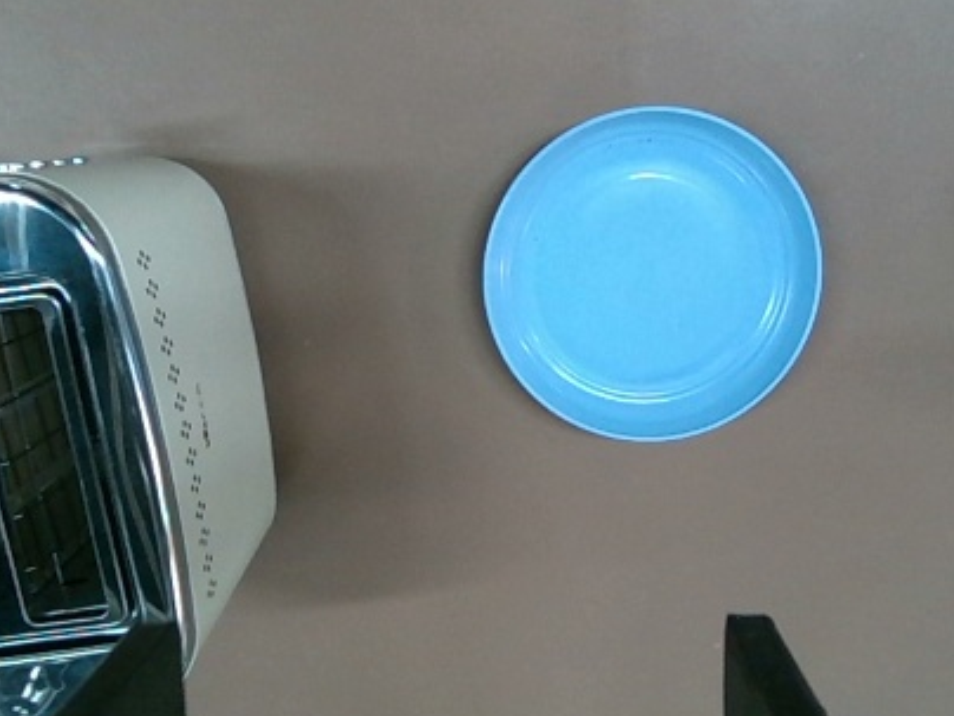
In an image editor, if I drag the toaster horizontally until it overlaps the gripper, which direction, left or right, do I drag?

Right.

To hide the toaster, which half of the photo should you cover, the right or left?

Left.

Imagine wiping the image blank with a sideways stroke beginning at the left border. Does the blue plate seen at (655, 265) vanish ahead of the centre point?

No.

